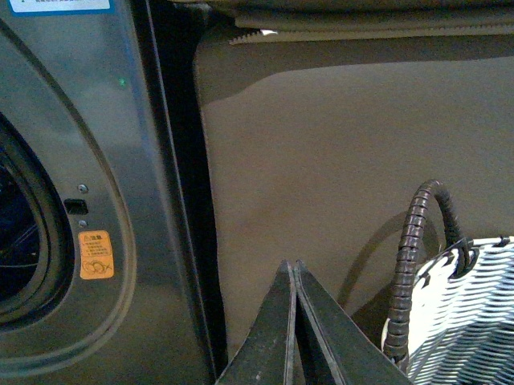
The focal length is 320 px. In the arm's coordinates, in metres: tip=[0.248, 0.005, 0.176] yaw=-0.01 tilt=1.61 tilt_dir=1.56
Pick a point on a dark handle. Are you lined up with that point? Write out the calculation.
Dark handle: pixel (397, 338)
Going straight down, the gripper lands at: (282, 267)
Error right in the image ≈ 0.066 m
Error up in the image ≈ 0.038 m (measured parallel to the ground, though from here the point appears below the landing spot)
Image right, in the arm's axes = (cos(yaw), sin(yaw)) = (cos(-0.01), sin(-0.01)) = (1.000, -0.010)
Image up, in the arm's axes = (-sin(yaw), cos(yaw)) = (0.010, 1.000)
Move = error right × image right + error up × image up = 0.066 × (1.000, -0.010) + 0.038 × (0.010, 1.000) = (0.066, 0.037) m
Target = tip + move = (0.248, 0.005) + (0.066, 0.037) = (0.314, 0.042) m
Length of the move = √(0.066² + 0.037²) = 0.076 m
Lined up (within 0.02 m)? 0.076 ≥ 0.02, so no
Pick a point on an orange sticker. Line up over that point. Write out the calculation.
Orange sticker: pixel (97, 261)
Going straight down, the gripper lands at: (282, 267)
Error right in the image ≈ -0.171 m
Error up in the image ≈ 0.172 m
Image right, in the arm's axes = (cos(yaw), sin(yaw)) = (cos(-0.01), sin(-0.01)) = (1.000, -0.010)
Image up, in the arm's axes = (-sin(yaw), cos(yaw)) = (0.010, 1.000)
Move = error right × image right + error up × image up = -0.171 × (1.000, -0.010) + 0.172 × (0.010, 1.000) = (-0.169, 0.174) m
Target = tip + move = (0.248, 0.005) + (-0.169, 0.174) = (0.079, 0.179) m
Length of the move = √((-0.169)² + 0.174²) = 0.243 m
Lined up to begin with (within 0.02 m)? 0.243 ≥ 0.02, so no
